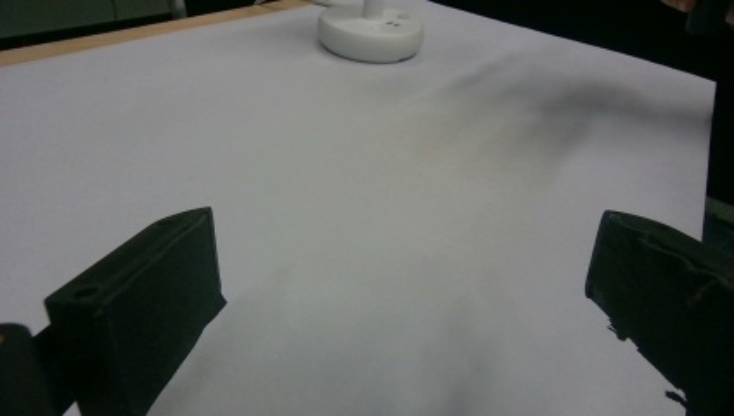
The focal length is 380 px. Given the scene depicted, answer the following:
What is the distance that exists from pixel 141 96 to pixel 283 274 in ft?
0.724

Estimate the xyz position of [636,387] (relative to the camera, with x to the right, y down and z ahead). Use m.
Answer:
(0.112, 0.074, 0.155)

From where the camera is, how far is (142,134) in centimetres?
26.1

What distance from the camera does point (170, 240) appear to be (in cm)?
6.8

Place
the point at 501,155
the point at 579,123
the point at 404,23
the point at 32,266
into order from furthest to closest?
the point at 404,23, the point at 579,123, the point at 501,155, the point at 32,266

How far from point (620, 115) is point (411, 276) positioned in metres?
0.302

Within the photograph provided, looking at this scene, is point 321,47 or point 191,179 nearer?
point 191,179

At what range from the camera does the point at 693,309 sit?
65 millimetres

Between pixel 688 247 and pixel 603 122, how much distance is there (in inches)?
12.73

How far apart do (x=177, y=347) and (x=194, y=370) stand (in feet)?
0.293

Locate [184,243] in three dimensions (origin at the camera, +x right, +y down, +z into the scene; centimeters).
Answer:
(-3.4, 0.7, 7.1)

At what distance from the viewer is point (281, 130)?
279 millimetres

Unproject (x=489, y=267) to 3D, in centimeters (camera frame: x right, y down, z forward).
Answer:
(6.4, 3.1, 19.7)

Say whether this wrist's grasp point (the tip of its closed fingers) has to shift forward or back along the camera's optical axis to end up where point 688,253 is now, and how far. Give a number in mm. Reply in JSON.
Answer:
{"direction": "back", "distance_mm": 46}

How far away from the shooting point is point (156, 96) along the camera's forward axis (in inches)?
11.91

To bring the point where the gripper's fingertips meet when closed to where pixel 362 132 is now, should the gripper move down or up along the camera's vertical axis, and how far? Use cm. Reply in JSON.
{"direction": "up", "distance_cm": 6.5}

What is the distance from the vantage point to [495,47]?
18.50 inches

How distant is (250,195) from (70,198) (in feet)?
0.320

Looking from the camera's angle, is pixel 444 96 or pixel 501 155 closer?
pixel 501 155

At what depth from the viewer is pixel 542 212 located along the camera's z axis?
23.5 cm

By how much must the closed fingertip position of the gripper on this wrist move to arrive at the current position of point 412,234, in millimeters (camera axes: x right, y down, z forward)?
(16, 7, 97)

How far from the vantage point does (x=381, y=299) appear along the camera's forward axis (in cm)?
17.7

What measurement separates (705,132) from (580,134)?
131mm

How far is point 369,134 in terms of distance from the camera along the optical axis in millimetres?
288

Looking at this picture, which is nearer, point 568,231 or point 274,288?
point 274,288

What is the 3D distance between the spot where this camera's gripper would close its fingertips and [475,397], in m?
0.081

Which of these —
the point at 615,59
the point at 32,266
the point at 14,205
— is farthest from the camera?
the point at 615,59
